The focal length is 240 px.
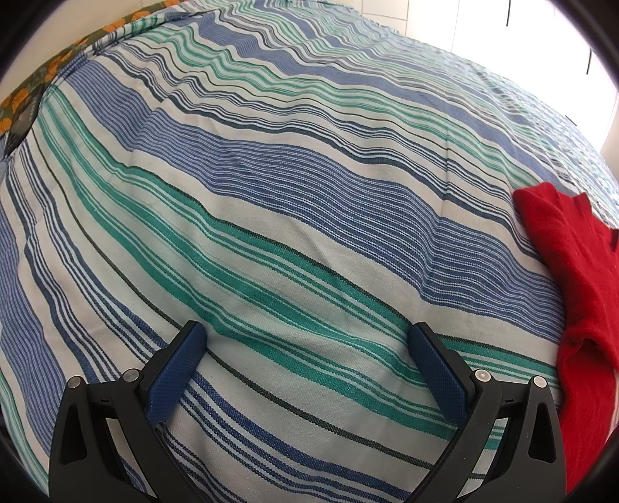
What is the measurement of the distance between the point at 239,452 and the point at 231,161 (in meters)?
0.158

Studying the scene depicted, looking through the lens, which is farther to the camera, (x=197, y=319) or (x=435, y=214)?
(x=435, y=214)

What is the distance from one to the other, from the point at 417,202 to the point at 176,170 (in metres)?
0.156

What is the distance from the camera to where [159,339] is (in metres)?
0.084

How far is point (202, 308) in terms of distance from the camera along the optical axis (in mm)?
96

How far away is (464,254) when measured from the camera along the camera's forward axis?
4.30 inches

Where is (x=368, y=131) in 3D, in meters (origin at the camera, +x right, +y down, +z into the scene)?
(0.048, -0.098, 0.165)

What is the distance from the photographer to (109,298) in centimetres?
8.9

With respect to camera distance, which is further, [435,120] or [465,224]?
[435,120]

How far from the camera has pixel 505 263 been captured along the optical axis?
0.344 feet

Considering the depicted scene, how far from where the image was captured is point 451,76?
338 millimetres

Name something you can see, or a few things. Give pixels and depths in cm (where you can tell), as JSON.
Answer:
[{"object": "bed", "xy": [270, 193], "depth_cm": 12.8}, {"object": "red garment", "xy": [572, 271]}]

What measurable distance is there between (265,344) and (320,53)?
0.400 m

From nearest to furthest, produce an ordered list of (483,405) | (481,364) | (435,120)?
(483,405) < (481,364) < (435,120)

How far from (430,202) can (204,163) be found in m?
0.147

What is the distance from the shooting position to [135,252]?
0.348 ft

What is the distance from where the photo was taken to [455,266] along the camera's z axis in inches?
4.16

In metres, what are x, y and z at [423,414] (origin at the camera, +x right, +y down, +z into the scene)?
(0.047, 0.064, 0.072)
